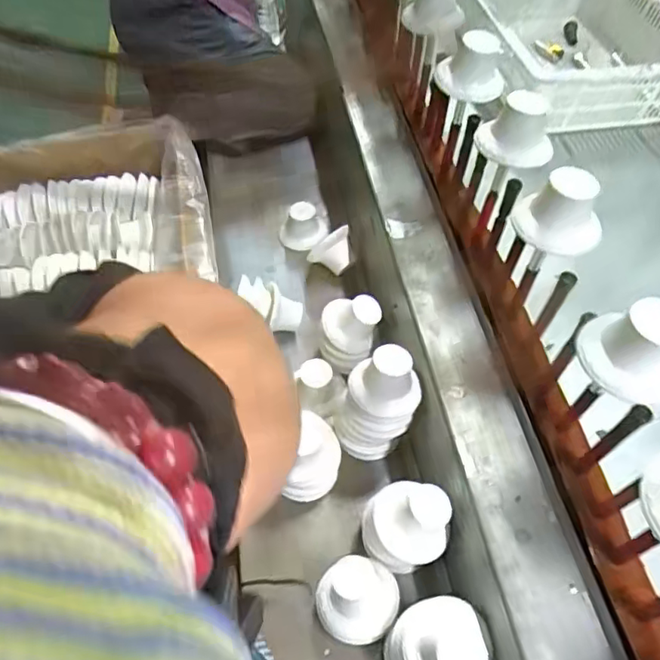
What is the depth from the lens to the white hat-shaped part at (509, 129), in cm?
68.0
